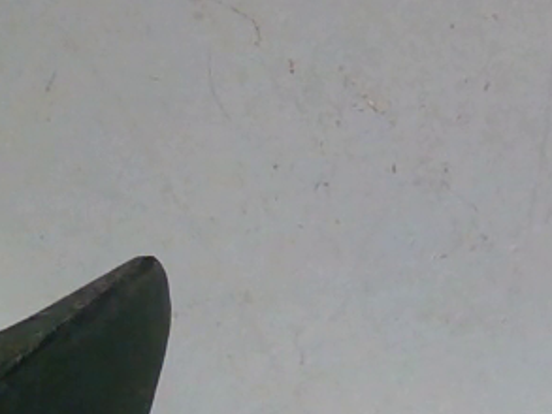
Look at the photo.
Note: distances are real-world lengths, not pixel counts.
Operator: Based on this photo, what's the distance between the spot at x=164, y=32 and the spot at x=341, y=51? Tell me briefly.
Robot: About 0.073 meters.
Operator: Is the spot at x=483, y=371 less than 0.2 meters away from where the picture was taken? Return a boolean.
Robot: false
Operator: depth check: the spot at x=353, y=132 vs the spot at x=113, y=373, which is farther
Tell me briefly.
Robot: It's the spot at x=353, y=132.
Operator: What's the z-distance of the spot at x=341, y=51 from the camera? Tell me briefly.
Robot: Depth: 0.344 meters.
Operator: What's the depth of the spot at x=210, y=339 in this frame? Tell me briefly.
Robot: I'd estimate 0.335 meters.
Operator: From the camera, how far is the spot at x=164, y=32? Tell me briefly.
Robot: Its depth is about 0.326 meters.
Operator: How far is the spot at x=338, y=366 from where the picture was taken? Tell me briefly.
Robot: Looks like 0.349 meters.
